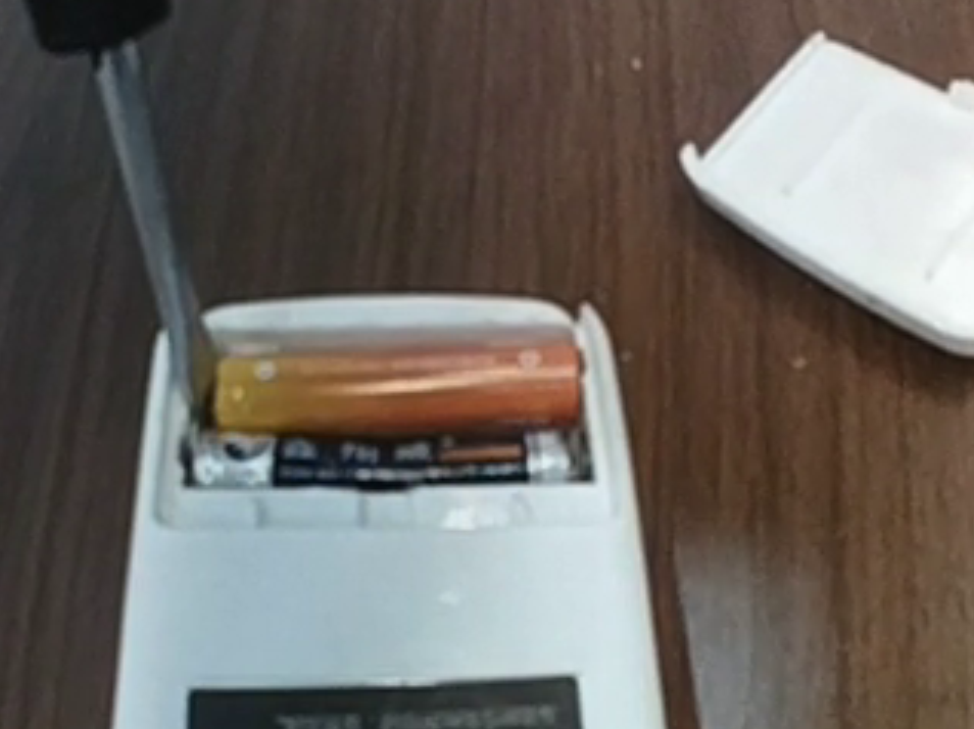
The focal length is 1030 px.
left or right: which way does the small white square cover seen at (871, 176) go to reach the orange battery?
Answer:
Left
Moving the small white square cover seen at (871, 176) toward the orange battery: up or down, as seen in the picture?
Answer:
Down
